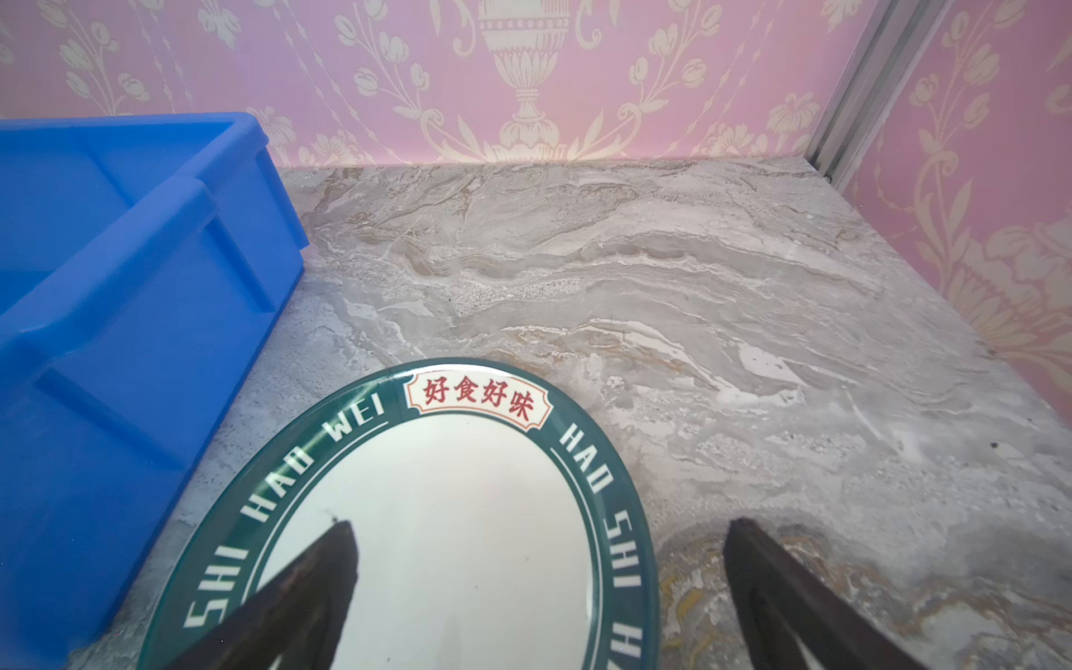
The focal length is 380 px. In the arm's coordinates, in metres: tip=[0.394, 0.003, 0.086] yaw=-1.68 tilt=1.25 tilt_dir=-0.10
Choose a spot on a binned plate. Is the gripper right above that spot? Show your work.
Binned plate: pixel (474, 478)
Going straight down, the gripper lands at: (540, 606)
Offset right in the picture ≈ -0.030 m
Offset up in the picture ≈ 0.048 m
Picture right, in the arm's axes = (cos(yaw), sin(yaw)) = (cos(-1.68), sin(-1.68)) = (-0.109, -0.994)
Picture up, in the arm's axes = (-sin(yaw), cos(yaw)) = (0.994, -0.109)
Move = offset right · picture right + offset up · picture up = -0.030 · (-0.109, -0.994) + 0.048 · (0.994, -0.109) = (0.051, 0.025) m
New position = tip + move = (0.394, 0.003) + (0.051, 0.025) = (0.445, 0.028) m
Length of the move = √(0.051² + 0.025²) = 0.057 m
Lined up (within 0.02 m)? 0.057 ≥ 0.02, so no
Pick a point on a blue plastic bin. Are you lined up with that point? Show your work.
Blue plastic bin: pixel (154, 238)
Going straight down, the gripper lands at: (540, 606)
Offset right in the picture ≈ -0.146 m
Offset up in the picture ≈ 0.096 m
Picture right, in the arm's axes = (cos(yaw), sin(yaw)) = (cos(-1.68), sin(-1.68)) = (-0.109, -0.994)
Picture up, in the arm's axes = (-sin(yaw), cos(yaw)) = (0.994, -0.109)
Move = offset right · picture right + offset up · picture up = -0.146 · (-0.109, -0.994) + 0.096 · (0.994, -0.109) = (0.111, 0.135) m
New position = tip + move = (0.394, 0.003) + (0.111, 0.135) = (0.505, 0.138) m
Length of the move = √(0.111² + 0.135²) = 0.175 m
Lined up (within 0.02 m)? 0.175 ≥ 0.02, so no
